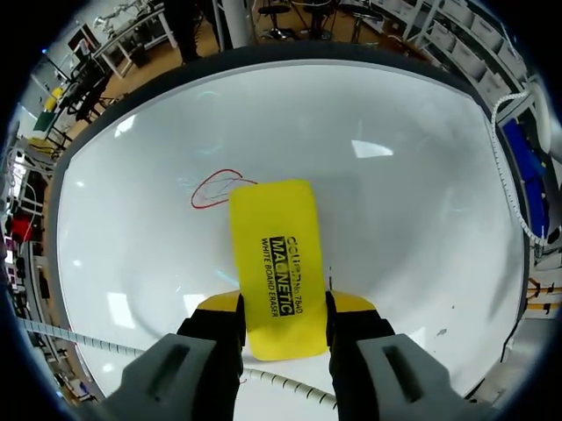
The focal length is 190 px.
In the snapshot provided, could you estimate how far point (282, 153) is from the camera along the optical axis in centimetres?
14.0

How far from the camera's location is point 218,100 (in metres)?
0.154

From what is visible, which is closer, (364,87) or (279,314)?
(279,314)

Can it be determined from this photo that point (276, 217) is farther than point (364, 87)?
No

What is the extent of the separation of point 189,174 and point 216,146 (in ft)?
0.109

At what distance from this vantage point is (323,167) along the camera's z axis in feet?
0.450

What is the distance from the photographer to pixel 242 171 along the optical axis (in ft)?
0.453

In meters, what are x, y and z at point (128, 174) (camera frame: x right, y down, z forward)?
(-0.169, -0.043, 0.142)

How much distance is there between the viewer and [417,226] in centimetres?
12.7

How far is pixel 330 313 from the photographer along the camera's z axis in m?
0.084

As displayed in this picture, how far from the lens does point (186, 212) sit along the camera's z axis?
5.23 inches

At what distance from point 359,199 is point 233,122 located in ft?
0.415

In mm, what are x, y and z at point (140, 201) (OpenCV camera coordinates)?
(-139, -13, 136)

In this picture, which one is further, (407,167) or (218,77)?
(218,77)

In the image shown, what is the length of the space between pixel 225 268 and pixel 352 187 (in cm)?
11.2

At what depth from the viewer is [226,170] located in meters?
0.138

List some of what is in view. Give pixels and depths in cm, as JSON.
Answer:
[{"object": "eraser", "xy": [277, 264], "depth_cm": 9.5}]

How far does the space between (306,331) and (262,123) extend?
6.28 inches
